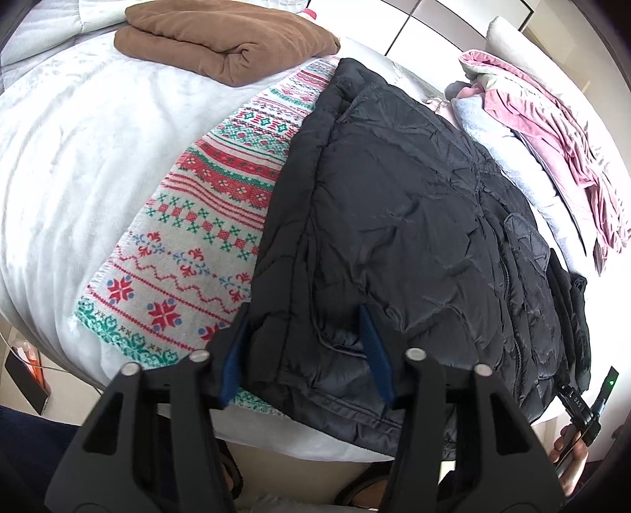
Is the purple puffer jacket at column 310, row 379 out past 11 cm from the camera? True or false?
I'd need a view that shows the purple puffer jacket, and this one doesn't.

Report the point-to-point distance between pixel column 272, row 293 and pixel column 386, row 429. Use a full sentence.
As the crow flies, pixel column 272, row 293 to pixel column 386, row 429 is 9.5 cm.

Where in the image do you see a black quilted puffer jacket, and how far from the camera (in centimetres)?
column 394, row 221, 17.6 cm

